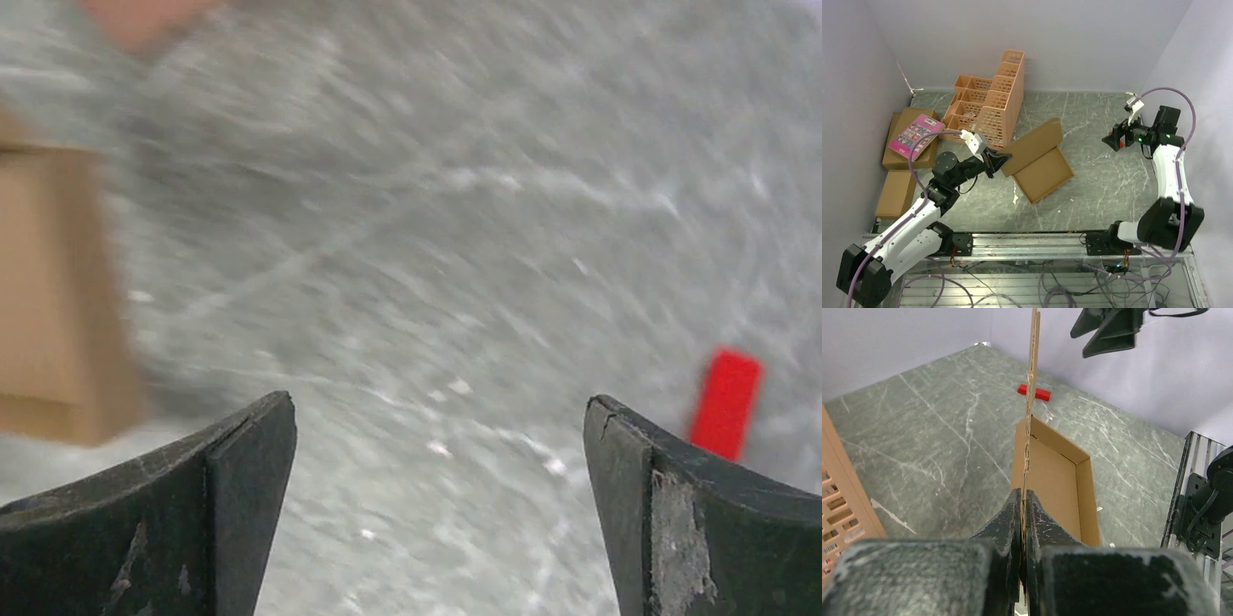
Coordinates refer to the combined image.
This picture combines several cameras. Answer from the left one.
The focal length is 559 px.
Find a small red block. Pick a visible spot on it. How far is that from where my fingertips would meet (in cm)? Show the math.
Where the fingertips would meet: at (450, 398), depth ≈ 14.9 cm
Small red block: at (727, 401), depth ≈ 34.4 cm
Forward = object depth - fingertip depth = 34.4 - 14.9 = 19.5 cm
Right of the fingertips ≈ 16.8 cm
Down from the fingertips ≈ 2.4 cm
Straight-line distance = sqrt(forward^2 + right^2 + down^2) = sqrt(19.5^2 + 16.8^2 + 2.4^2) = 25.9 cm
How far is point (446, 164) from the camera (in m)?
0.397
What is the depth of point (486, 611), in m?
0.331
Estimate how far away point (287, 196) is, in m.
0.394
